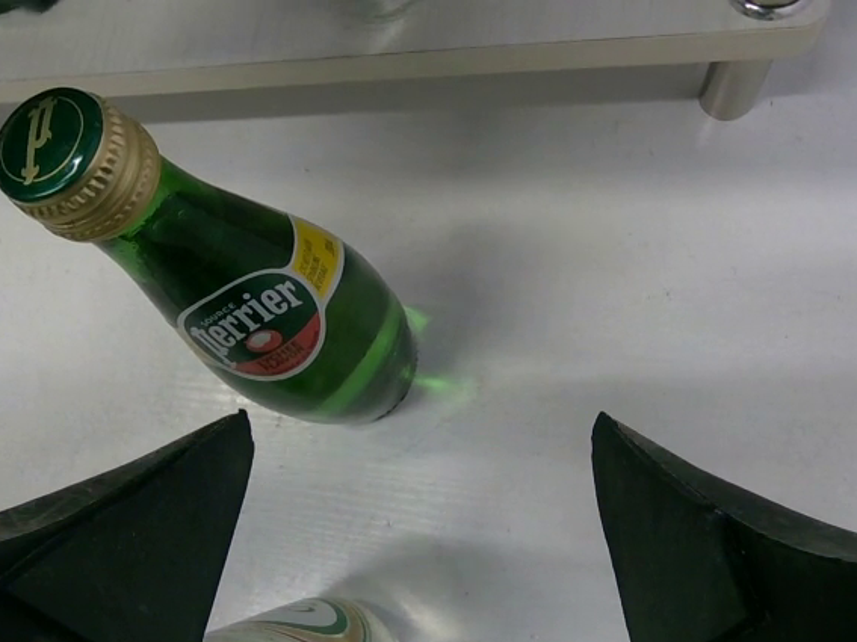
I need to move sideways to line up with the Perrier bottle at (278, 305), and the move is four centimetres to the left.
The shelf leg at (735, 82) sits twenty-two centimetres from the gripper's fingertips.
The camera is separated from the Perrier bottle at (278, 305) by seventeen centimetres.
